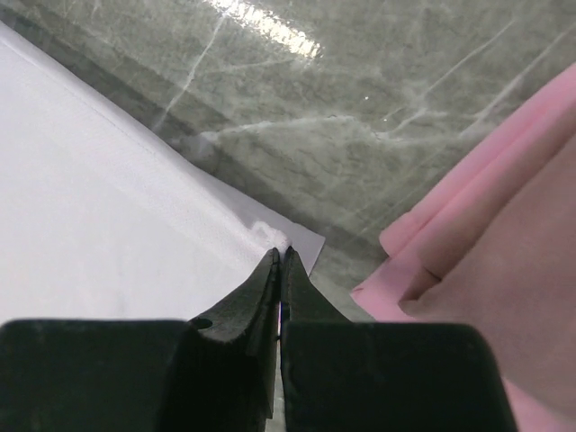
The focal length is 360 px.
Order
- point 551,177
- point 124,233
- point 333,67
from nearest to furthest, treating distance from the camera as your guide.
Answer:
point 551,177 → point 333,67 → point 124,233

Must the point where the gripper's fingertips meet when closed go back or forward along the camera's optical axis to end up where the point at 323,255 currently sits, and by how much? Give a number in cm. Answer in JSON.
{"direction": "forward", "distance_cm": 4.5}

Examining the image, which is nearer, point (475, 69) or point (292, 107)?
point (475, 69)

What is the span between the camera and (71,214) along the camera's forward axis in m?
0.212

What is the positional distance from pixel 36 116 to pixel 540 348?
26.1cm

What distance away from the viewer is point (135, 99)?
19.5 cm

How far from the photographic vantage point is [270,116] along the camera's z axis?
17.8 centimetres

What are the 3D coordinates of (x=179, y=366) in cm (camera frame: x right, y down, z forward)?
(-1.1, 1.4, 3.3)

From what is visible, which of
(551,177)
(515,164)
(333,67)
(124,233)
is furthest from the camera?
(124,233)

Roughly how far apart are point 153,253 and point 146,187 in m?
0.040

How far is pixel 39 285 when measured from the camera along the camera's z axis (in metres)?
0.255

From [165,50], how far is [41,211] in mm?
129

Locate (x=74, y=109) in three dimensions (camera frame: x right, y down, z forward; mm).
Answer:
(-119, -56, 188)

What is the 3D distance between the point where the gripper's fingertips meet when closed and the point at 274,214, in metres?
0.047

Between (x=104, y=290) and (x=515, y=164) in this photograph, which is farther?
(x=104, y=290)

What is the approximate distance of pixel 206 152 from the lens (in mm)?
193

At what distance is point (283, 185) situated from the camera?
0.617ft

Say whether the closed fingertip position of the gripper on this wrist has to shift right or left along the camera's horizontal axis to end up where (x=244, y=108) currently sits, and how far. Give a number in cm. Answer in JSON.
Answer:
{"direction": "left", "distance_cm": 2.0}

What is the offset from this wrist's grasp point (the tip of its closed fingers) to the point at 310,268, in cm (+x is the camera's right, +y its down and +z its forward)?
(1.4, 1.1, 4.5)

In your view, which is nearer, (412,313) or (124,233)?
(412,313)

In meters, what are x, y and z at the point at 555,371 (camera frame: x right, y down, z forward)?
(0.093, 0.056, 0.124)

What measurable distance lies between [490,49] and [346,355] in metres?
0.160

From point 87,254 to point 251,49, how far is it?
0.527 ft

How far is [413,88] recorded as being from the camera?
15.8cm

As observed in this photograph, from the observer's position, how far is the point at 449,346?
1.27 inches

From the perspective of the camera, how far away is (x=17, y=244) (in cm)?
24.4

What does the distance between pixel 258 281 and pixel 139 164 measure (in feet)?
0.388
